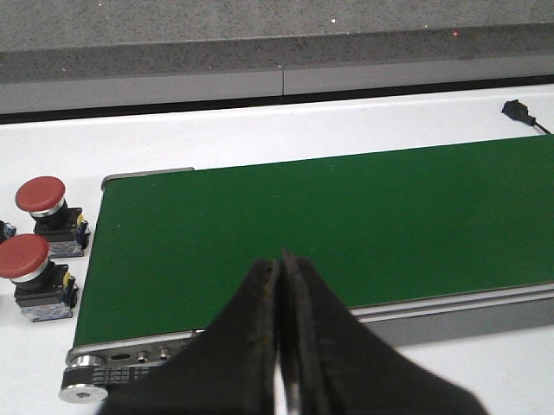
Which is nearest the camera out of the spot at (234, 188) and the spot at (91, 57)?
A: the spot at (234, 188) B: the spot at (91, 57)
A: the spot at (234, 188)
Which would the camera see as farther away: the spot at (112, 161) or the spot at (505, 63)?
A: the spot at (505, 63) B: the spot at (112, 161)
A: the spot at (505, 63)
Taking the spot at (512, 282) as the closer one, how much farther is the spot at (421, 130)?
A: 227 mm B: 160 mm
A: 227 mm
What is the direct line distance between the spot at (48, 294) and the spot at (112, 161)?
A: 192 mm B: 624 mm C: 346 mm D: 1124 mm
A: 192 mm
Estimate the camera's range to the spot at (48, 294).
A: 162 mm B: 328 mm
B: 328 mm
